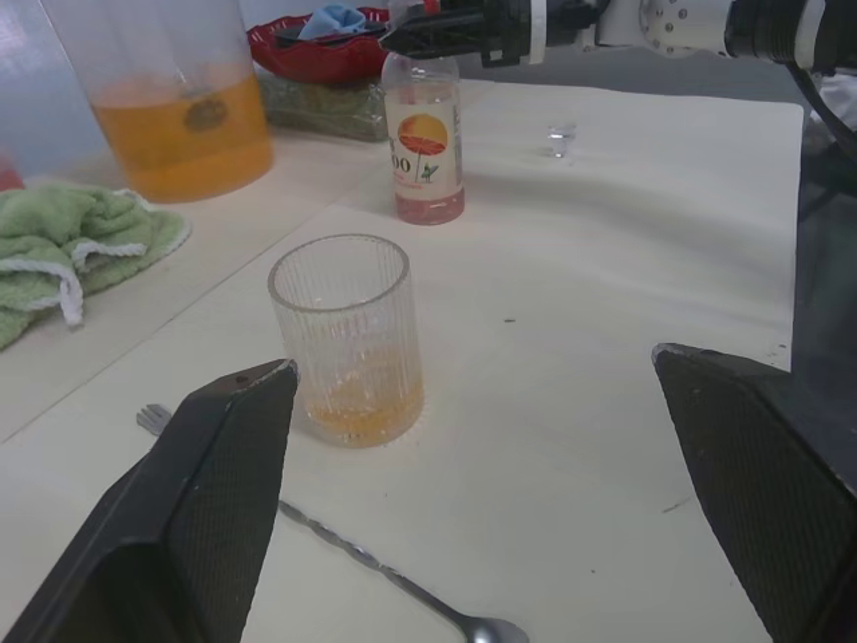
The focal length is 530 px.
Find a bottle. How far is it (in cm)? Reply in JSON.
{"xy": [421, 87], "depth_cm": 39.6}
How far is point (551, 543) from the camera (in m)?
0.232
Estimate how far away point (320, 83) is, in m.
0.599
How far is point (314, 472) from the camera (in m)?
0.273
